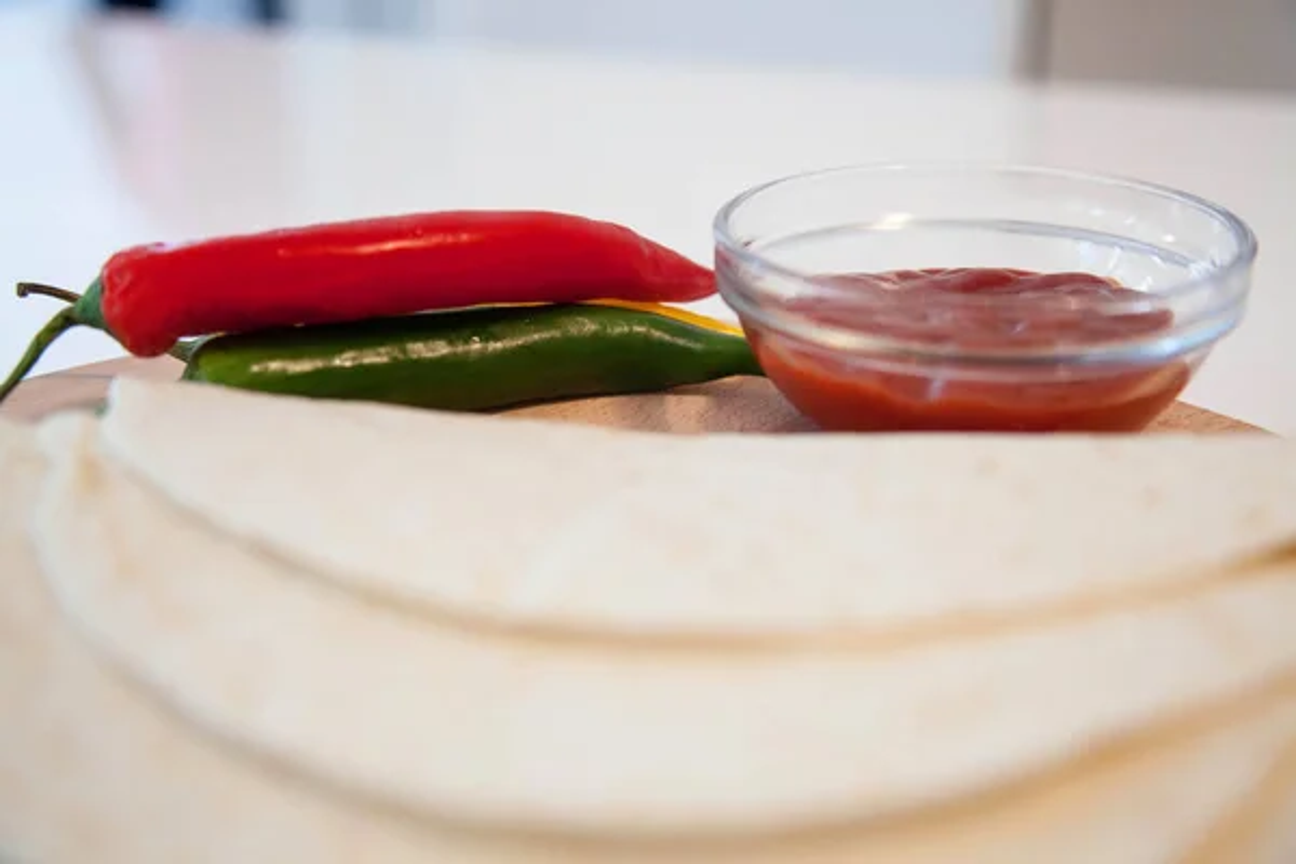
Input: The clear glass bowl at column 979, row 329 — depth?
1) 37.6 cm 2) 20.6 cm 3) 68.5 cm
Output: 1
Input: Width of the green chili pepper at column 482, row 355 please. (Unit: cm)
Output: 1.9 cm
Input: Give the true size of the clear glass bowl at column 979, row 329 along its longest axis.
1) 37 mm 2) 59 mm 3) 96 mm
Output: 3
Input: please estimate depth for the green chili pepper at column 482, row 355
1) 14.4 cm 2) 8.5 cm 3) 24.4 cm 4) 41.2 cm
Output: 4
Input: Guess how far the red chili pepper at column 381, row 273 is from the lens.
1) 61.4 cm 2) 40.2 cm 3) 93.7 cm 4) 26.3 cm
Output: 2
